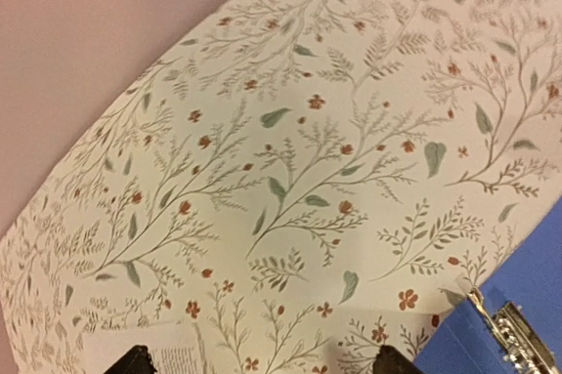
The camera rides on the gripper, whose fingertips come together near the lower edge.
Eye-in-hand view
**In order to align with the metal clip at (530,355), should the arm translate left or right?
A) left
B) right**
B

**how far do my fingers have to go to hit the blue cover at (462,357), each way
A) right: 152 millimeters, up: 110 millimeters, forward: 69 millimeters
B) left: 152 millimeters, up: 110 millimeters, forward: 69 millimeters
C) right: 152 millimeters, down: 110 millimeters, forward: 69 millimeters
D) left: 152 millimeters, down: 110 millimeters, forward: 69 millimeters**
C

**Measured only along the gripper's pointing direction, how far away from the fingertips is the metal clip at (530,355)?
A) 50 millimeters
B) 87 millimeters**
A

